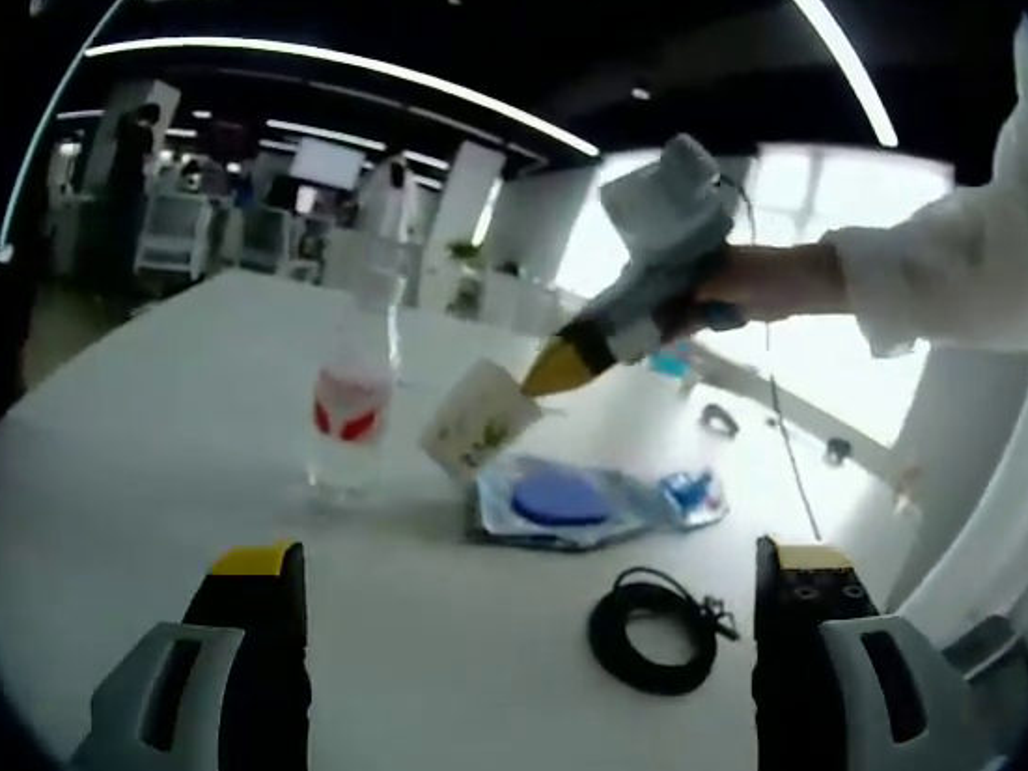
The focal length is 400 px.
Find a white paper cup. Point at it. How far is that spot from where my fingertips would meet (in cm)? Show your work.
Where the fingertips would meet: pixel (511, 529), depth ≈ 12.4 cm
White paper cup: pixel (487, 411), depth ≈ 27.7 cm
Forward = object depth - fingertip depth = 27.7 - 12.4 = 15.3 cm
Right of the fingertips ≈ -1.9 cm
Down from the fingertips ≈ -2.6 cm
Total distance = √(forward² + right² + down²) = √(15.3² + (-1.9)² + (-2.6)²) = 15.6 cm
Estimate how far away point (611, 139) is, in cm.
403.9
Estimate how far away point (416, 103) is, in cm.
412.7
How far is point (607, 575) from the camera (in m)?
0.300
